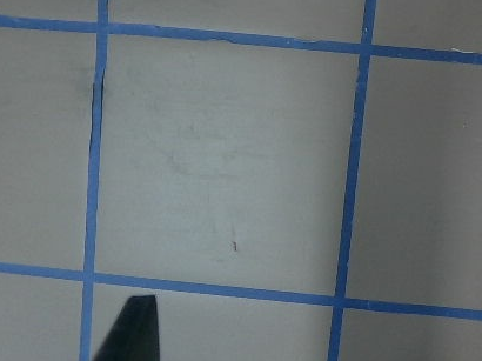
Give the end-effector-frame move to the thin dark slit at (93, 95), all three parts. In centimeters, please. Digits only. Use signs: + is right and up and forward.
-18.4, +3.5, +35.1
